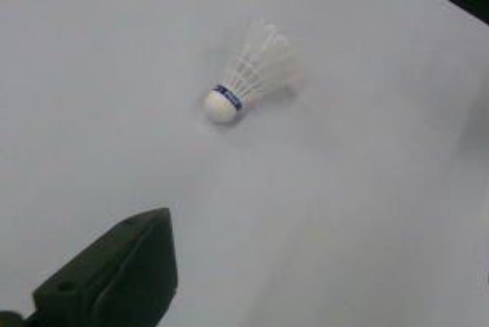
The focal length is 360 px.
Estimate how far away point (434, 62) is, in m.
0.393
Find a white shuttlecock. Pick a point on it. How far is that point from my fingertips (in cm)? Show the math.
Where the fingertips would meet: at (327, 225), depth ≈ 11.4 cm
White shuttlecock: at (260, 71), depth ≈ 28.3 cm
Forward = object depth - fingertip depth = 28.3 - 11.4 = 16.9 cm
Right of the fingertips ≈ -3.8 cm
Down from the fingertips ≈ -10.9 cm
Distance = sqrt(forward^2 + right^2 + down^2) = sqrt(16.9^2 + (-3.8)^2 + (-10.9)^2) = 20.5 cm
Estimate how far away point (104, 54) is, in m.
0.296
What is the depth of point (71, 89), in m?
0.276
